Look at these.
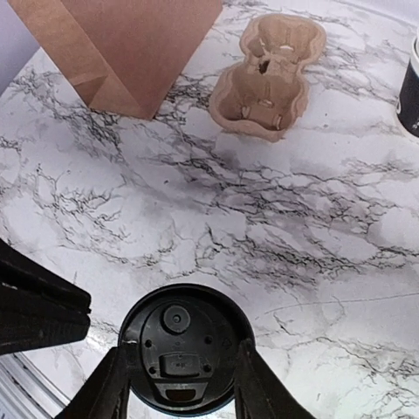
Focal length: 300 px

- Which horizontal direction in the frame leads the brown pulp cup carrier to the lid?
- Left
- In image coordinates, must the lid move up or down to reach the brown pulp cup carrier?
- Up
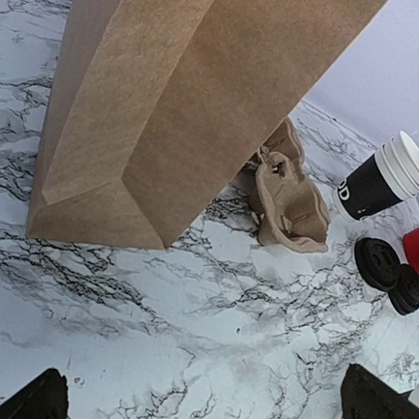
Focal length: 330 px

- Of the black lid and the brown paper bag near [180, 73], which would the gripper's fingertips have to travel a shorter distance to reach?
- The brown paper bag
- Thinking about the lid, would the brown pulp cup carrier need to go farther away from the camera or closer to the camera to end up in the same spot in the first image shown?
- Closer
